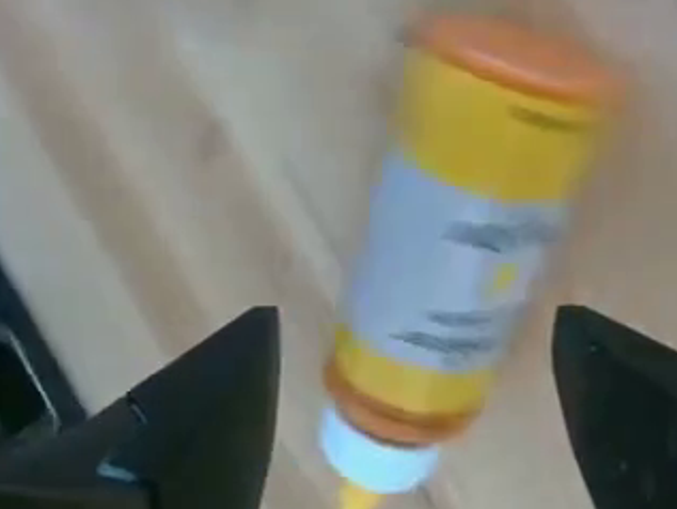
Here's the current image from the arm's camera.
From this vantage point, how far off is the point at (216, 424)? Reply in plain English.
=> 72 mm or so.
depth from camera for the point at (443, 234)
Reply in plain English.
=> About 111 mm from the camera.
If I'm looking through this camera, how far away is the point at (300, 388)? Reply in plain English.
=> Somewhere near 197 mm.
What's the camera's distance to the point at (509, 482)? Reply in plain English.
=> Estimated at 163 mm.
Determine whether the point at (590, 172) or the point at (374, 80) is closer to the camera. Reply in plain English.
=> It's the point at (590, 172).
